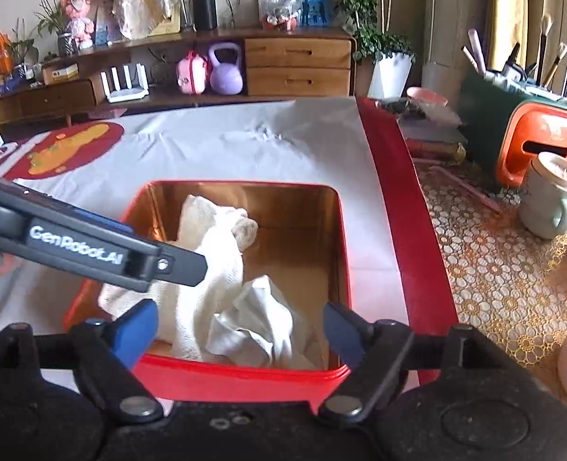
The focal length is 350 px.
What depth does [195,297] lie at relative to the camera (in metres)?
0.227

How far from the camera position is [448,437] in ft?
0.151

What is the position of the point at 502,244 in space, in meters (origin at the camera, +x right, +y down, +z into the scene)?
(0.253, 0.016, 0.345)

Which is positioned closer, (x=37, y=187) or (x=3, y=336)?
(x=3, y=336)

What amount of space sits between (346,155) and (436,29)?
1.423 meters

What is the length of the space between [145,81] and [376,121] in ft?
5.434

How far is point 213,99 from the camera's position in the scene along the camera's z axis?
162.5 centimetres

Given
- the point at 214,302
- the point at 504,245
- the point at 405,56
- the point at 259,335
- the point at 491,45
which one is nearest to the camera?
the point at 259,335

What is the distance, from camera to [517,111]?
330 millimetres

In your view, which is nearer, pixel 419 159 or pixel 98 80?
pixel 419 159

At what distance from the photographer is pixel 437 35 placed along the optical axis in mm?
1366

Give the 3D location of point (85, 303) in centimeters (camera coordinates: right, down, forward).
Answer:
(-13.4, 5.1, 20.7)

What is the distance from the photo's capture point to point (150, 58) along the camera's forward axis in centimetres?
173.0

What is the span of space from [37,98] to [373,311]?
2.147 meters

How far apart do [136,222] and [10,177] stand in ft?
1.246

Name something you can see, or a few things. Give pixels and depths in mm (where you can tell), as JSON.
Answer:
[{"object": "pale green mug", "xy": [554, 195]}, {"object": "sideboard", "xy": [296, 63], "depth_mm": 1501}, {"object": "cream gauze cloth", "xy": [212, 233], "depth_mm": 250}, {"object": "green-and-orange holder", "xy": [531, 134], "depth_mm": 351}, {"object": "smooth white cloth", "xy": [259, 321], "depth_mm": 208}]

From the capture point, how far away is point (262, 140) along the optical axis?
0.515 meters

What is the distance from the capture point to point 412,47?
1.528 meters
